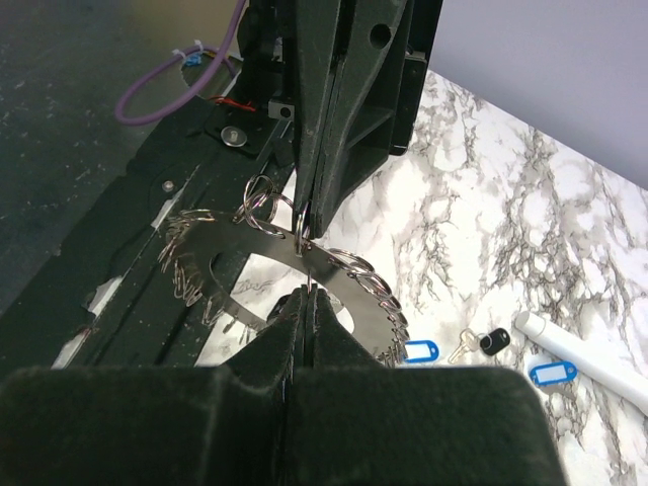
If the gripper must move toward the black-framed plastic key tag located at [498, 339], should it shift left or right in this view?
right
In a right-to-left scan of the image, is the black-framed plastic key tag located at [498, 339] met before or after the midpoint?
before
